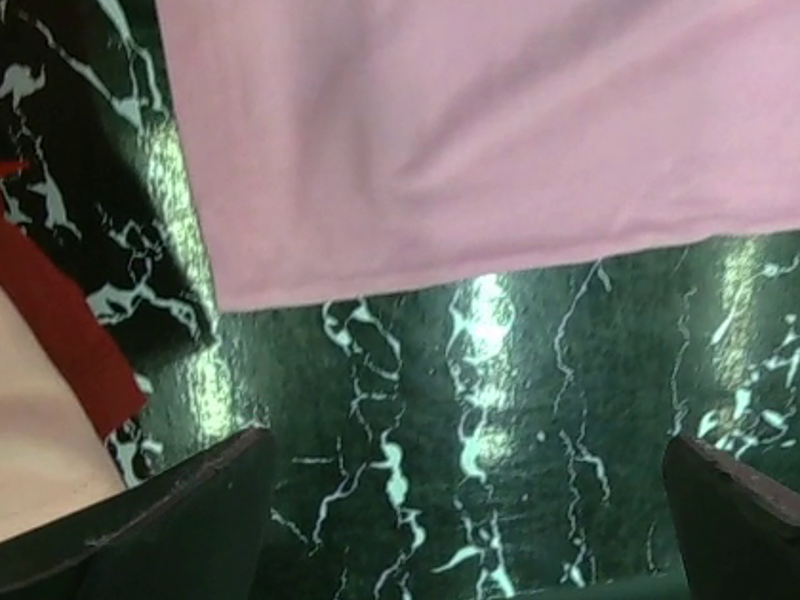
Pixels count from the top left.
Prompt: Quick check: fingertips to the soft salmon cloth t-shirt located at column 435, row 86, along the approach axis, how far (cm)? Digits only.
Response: 16.0

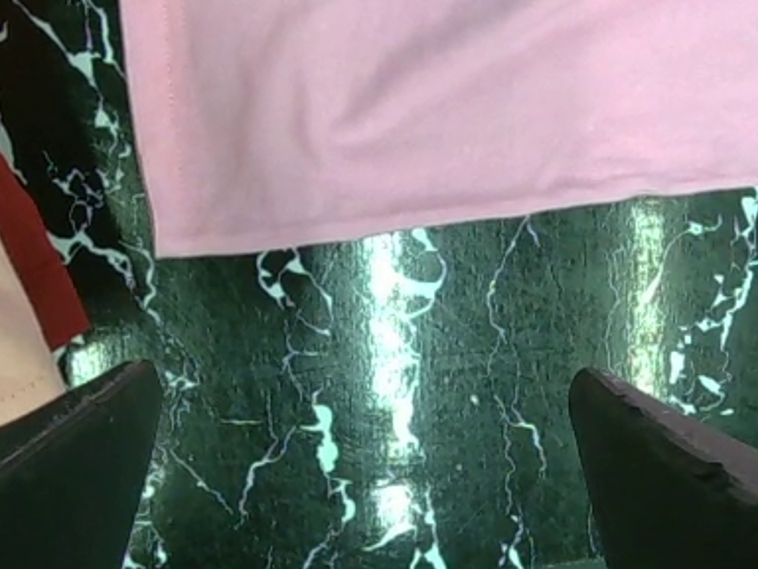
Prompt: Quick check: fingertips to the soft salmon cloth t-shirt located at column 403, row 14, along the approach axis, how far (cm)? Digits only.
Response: 18.5

